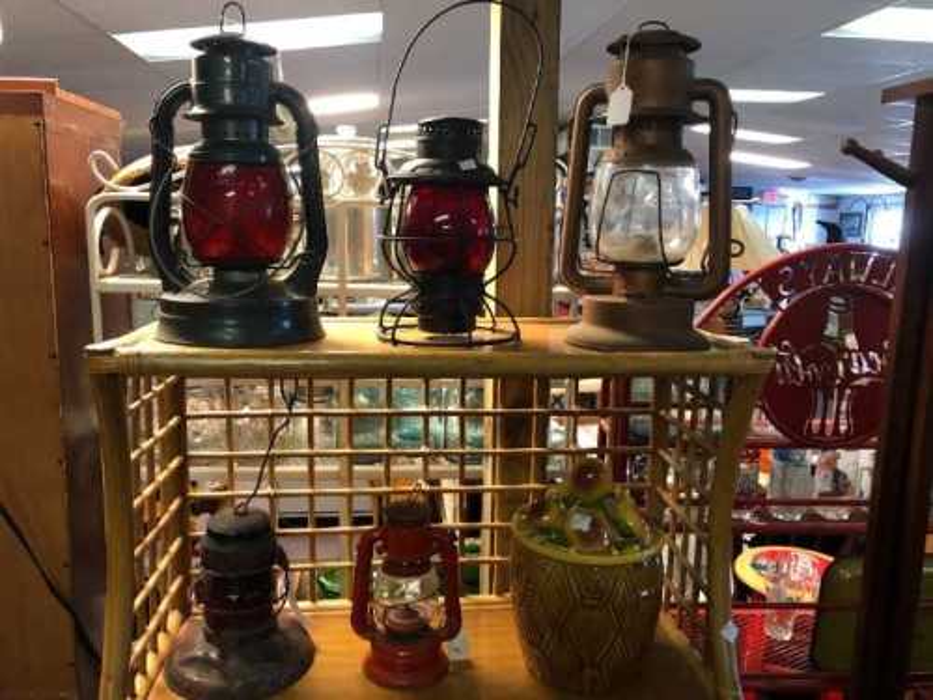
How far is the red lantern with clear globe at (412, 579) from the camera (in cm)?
78.7
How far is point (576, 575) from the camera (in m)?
0.74
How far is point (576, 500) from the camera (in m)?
0.77
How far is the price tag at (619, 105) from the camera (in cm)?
67.0
